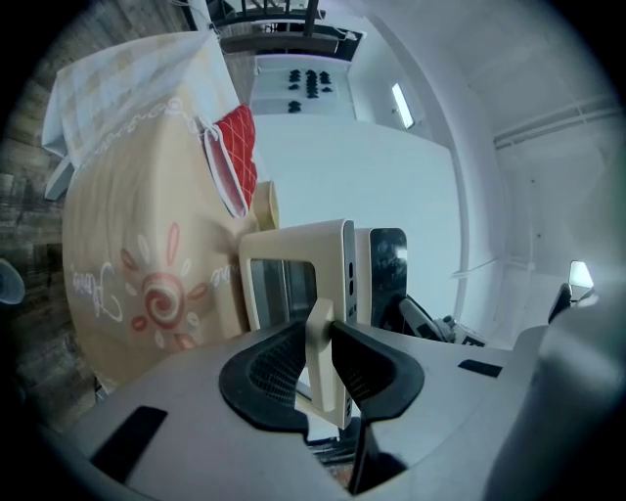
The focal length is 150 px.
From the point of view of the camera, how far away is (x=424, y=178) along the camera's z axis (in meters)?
0.81

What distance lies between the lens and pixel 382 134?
29.27 inches

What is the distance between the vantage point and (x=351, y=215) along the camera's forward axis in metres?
0.74

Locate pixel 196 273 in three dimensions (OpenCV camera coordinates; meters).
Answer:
(-0.122, 0.026, 0.126)

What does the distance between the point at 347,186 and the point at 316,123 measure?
1.317 feet

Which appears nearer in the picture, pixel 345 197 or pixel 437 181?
pixel 345 197

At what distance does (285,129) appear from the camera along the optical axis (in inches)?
25.46

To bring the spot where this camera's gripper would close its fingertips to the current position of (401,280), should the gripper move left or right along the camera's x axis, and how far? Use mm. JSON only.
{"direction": "right", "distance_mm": 136}

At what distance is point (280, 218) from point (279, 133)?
45.9cm

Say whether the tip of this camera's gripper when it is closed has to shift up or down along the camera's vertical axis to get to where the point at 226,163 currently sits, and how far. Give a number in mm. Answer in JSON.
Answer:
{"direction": "up", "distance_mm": 153}

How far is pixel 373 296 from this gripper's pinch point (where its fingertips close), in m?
0.14

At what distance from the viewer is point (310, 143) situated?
674 millimetres

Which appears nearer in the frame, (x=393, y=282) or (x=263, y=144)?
(x=393, y=282)

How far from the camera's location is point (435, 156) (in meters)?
0.82

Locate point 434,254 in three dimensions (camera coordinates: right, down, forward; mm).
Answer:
(815, 45, 862)

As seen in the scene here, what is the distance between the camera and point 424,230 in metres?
0.83

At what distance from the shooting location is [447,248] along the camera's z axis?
2.890ft

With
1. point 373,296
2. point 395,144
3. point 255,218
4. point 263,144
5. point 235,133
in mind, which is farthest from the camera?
point 395,144

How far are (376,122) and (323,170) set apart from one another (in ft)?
10.21

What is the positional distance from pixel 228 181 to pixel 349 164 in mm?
720

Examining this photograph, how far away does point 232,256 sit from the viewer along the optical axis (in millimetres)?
196

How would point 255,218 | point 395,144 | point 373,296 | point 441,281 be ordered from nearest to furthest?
point 373,296 → point 255,218 → point 395,144 → point 441,281

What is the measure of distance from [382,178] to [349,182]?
0.708ft

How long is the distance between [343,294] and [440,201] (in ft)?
3.91

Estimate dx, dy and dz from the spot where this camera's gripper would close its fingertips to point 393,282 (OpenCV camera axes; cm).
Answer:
(12.0, 0.3, 11.5)

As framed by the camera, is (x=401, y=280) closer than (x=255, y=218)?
Yes

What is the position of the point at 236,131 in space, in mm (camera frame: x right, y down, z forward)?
(-112, -164, 161)
